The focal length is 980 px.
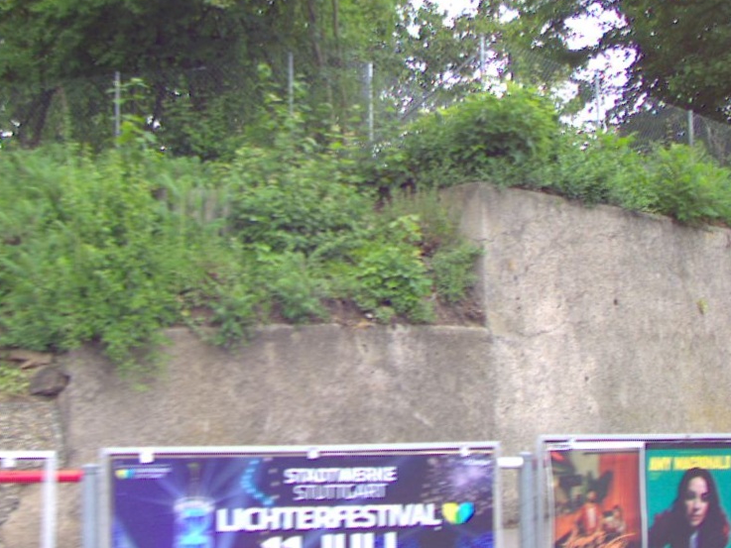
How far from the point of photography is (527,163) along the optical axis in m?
10.8

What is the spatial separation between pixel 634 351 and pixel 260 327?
533 cm

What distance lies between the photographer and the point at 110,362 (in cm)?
763

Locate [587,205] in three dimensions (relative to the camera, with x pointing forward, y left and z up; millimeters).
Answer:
(11643, -2468, 724)

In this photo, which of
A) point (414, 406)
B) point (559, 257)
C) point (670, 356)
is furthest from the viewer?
point (670, 356)

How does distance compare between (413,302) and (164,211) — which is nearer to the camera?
(164,211)

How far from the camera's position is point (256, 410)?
8007 mm

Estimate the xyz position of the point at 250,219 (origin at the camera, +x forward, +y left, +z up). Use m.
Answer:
(9.37, 1.10, 0.49)

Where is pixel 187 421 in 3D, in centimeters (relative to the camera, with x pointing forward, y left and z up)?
(776, 143, -114)

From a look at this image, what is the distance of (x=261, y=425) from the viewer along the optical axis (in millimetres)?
7995

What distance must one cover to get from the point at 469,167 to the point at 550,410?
2.59 meters

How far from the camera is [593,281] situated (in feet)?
37.5

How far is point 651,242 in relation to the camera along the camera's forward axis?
12.6 metres

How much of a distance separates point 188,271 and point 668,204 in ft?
24.1

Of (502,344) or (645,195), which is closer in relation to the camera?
(502,344)

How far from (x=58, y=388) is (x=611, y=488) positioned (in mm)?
4428

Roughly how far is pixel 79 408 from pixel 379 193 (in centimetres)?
393

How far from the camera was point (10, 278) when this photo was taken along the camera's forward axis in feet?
26.9

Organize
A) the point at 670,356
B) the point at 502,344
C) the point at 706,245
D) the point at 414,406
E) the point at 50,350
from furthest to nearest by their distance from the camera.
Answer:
the point at 706,245, the point at 670,356, the point at 502,344, the point at 414,406, the point at 50,350

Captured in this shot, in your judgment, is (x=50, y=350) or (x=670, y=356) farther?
(x=670, y=356)

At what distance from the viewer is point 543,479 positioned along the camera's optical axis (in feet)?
15.8

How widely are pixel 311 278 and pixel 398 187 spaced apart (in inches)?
116

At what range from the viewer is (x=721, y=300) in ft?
44.7
